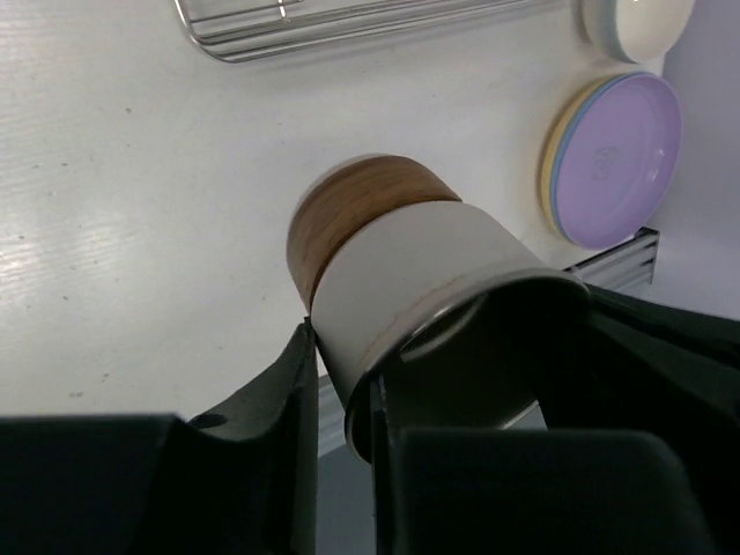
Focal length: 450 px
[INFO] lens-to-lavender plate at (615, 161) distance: 539 mm
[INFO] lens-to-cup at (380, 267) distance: 120 mm
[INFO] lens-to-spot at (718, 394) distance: 90 mm
